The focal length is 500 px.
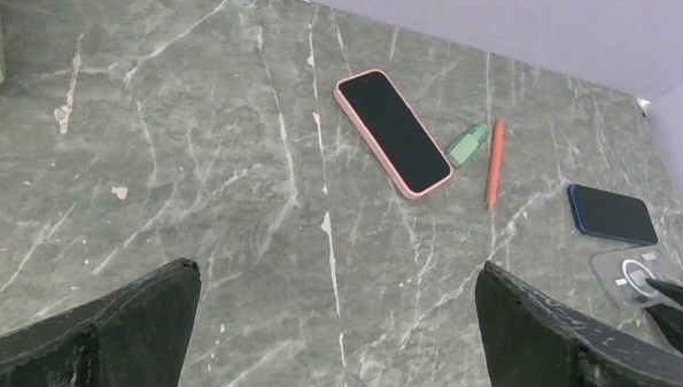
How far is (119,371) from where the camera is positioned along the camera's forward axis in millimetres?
100

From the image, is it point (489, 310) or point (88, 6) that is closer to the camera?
point (489, 310)

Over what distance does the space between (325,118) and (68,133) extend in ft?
0.778

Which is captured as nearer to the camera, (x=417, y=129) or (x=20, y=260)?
(x=20, y=260)

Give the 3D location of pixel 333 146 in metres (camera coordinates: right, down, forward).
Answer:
(-0.008, -0.048, 0.511)

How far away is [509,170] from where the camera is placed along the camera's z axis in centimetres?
60.9

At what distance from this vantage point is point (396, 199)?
51.5 cm

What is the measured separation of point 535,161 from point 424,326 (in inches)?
11.87

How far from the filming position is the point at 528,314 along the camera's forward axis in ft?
0.330

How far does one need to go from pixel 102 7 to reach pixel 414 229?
365 mm

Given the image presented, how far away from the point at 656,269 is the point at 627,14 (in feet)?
1.146

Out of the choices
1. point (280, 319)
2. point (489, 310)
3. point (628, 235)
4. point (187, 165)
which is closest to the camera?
point (489, 310)

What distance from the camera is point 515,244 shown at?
1.835 feet

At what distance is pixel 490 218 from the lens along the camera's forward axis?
55.9 cm

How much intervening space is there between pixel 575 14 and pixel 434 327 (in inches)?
18.65

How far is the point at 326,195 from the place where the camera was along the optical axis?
1.576ft

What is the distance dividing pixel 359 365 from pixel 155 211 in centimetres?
21.3

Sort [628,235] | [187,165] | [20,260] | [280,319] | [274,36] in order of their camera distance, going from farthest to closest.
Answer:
[628,235]
[274,36]
[187,165]
[280,319]
[20,260]

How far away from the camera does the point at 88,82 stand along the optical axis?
431 millimetres

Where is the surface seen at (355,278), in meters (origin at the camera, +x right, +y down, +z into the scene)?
(0.013, 0.078, 0.454)

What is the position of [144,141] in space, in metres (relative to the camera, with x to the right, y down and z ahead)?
(-0.167, -0.044, 0.428)

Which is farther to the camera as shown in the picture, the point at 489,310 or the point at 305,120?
the point at 305,120

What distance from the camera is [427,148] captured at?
0.549m
